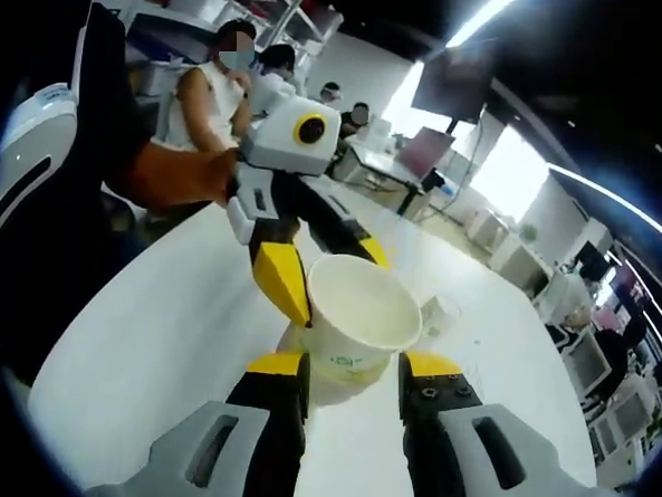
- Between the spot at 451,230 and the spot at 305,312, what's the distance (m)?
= 4.59
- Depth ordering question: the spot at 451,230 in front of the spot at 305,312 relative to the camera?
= No
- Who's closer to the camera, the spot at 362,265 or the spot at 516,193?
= spot at 362,265
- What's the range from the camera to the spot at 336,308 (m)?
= 0.13
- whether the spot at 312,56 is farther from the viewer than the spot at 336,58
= No
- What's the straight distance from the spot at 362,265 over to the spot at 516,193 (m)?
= 5.95
